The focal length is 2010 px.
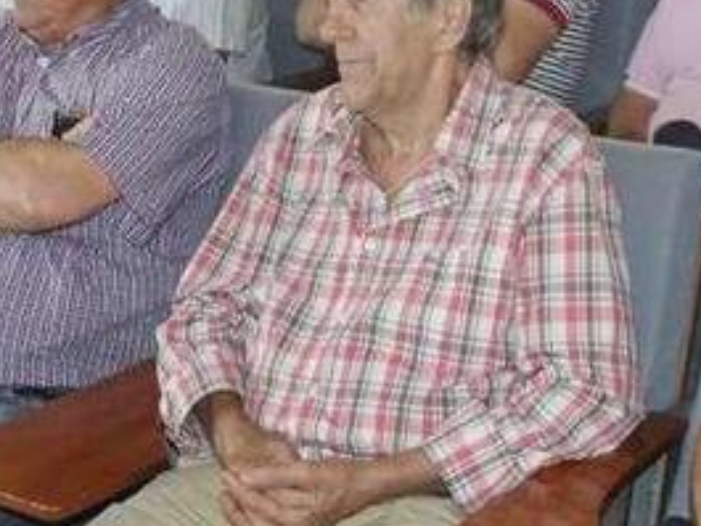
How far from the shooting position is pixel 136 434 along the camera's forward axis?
2230mm

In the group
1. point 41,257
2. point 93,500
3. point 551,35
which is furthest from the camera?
point 551,35

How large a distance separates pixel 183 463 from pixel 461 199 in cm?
44

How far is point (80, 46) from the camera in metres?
2.57

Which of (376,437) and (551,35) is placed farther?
(551,35)

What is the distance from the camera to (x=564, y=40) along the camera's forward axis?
10.6ft

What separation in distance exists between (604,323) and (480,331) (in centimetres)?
14

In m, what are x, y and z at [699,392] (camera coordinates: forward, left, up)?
(2.26, -0.40, -0.15)

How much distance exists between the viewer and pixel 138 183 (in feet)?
8.11

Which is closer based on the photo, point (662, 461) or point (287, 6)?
point (662, 461)

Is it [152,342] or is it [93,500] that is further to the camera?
[152,342]

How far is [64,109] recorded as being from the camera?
2.55 m

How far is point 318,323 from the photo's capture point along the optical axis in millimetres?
2264

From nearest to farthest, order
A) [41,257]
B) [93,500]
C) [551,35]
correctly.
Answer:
[93,500], [41,257], [551,35]

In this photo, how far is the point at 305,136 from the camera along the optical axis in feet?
7.73

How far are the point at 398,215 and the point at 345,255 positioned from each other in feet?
0.28

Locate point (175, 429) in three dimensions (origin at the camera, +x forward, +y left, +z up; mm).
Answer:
(2244, 189, -181)

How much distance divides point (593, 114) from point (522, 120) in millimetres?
1196

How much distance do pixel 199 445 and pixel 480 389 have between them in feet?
1.09

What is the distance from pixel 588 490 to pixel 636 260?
35 cm

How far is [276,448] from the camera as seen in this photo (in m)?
2.21

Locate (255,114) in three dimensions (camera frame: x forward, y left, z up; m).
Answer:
(2.61, 0.12, 0.19)

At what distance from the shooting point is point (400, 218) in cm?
223
